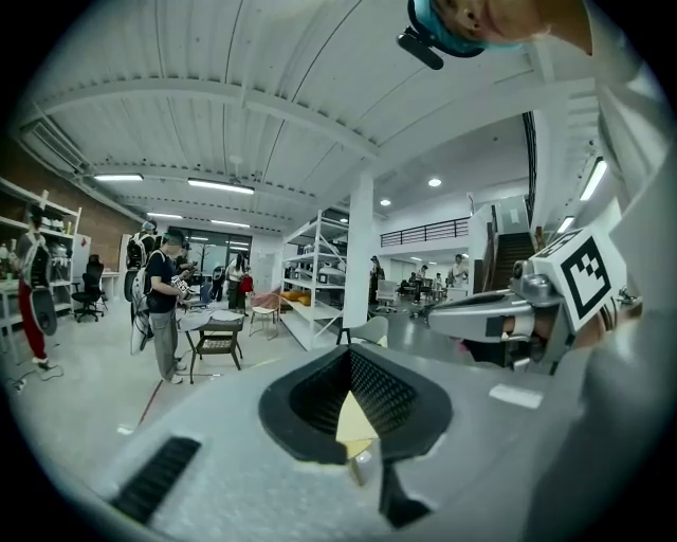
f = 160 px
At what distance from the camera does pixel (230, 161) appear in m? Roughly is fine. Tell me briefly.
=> The distance between the lens and pixel (230, 161) is 2.1 m.
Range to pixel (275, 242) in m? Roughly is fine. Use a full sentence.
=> The distance from the camera to pixel (275, 242) comes out to 5.8 m.
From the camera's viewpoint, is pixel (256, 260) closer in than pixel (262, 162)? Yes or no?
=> no
